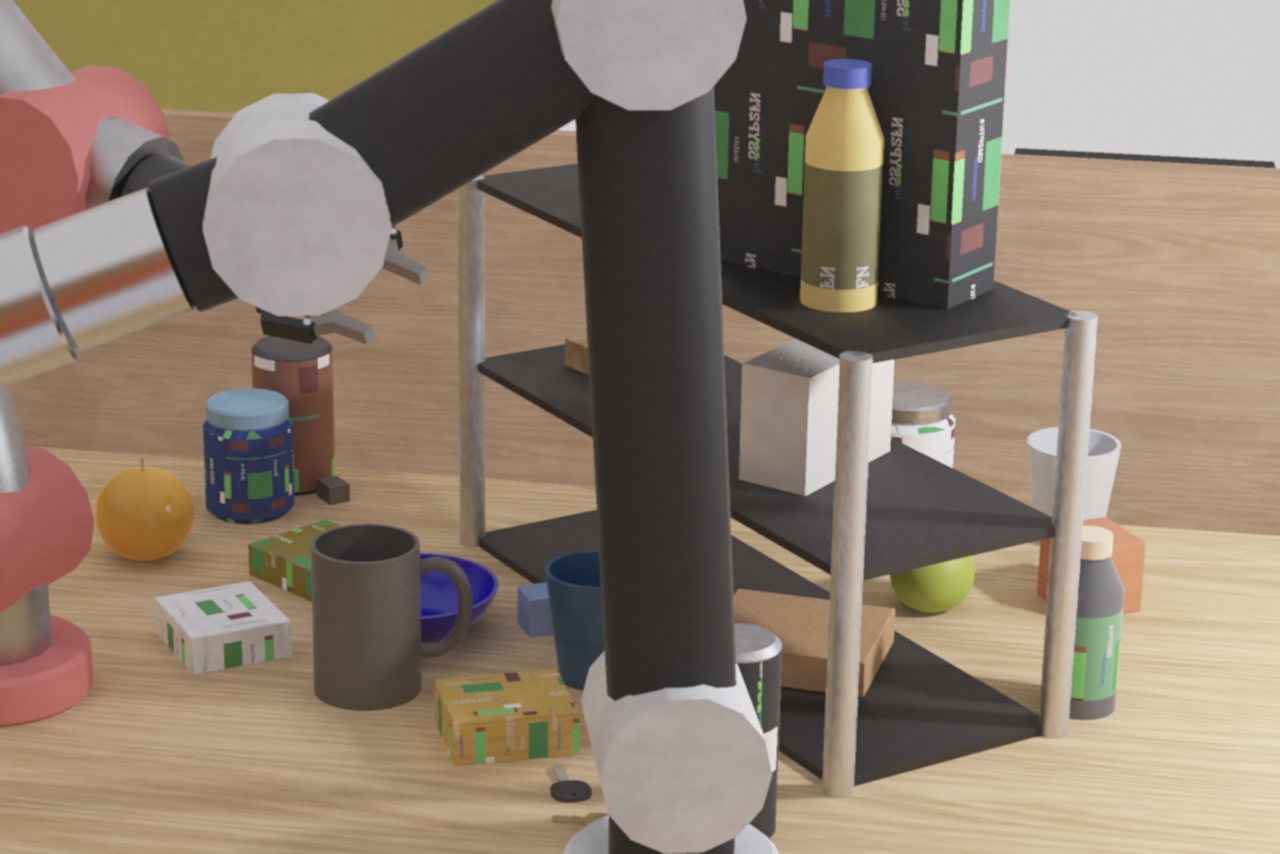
Prompt: distance from camera to the cube located at x=534, y=610? Give it in meters.
Response: 2.08 m

Prompt: what depth is the point at x=780, y=33 at
Give it in meters.
Response: 1.88 m

Prompt: Looking at this photo, what's the depth of the can located at x=305, y=399? Give it in meters.
Response: 2.33 m

Prompt: please estimate depth for the mug located at x=374, y=615
Give it in meters.
Response: 1.94 m

Prompt: Can you tell if the point at x=143, y=438 is closer to the camera than the point at x=575, y=730?
Response: Nope

Prompt: Distance of the box located at x=506, y=717 from the lens? Give it in meters.
Response: 1.88 m

